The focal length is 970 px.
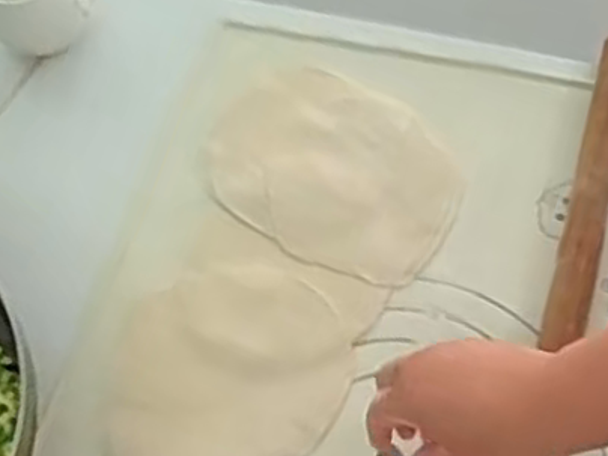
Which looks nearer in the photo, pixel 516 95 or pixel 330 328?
pixel 330 328

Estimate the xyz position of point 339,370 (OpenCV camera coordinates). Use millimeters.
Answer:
(25, 102, 694)

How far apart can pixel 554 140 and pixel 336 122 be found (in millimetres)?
177

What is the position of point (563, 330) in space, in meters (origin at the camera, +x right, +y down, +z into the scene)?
(0.174, 0.069, 0.650)

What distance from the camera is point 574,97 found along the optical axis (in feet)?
2.590

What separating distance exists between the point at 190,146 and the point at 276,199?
94 millimetres

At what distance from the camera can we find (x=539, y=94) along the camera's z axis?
0.795 metres

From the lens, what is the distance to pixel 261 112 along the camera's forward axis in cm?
80.8

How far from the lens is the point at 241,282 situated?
732mm

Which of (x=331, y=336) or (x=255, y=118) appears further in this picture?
(x=255, y=118)

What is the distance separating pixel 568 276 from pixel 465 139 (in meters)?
0.163

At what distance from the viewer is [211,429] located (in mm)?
684

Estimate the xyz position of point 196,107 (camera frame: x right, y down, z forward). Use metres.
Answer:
(-0.091, -0.102, 0.818)

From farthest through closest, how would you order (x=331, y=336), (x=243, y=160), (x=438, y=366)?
(x=243, y=160) → (x=331, y=336) → (x=438, y=366)

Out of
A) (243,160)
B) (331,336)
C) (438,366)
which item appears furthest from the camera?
(243,160)

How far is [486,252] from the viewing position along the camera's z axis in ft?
2.419

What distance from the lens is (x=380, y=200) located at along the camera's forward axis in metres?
0.750

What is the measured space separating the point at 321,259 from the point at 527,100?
223 mm

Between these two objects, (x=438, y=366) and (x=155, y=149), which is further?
(x=155, y=149)

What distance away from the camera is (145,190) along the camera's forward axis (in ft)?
2.576

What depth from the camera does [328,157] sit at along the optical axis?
2.525 ft

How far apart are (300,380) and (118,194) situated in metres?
0.219

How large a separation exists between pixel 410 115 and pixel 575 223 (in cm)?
17.5
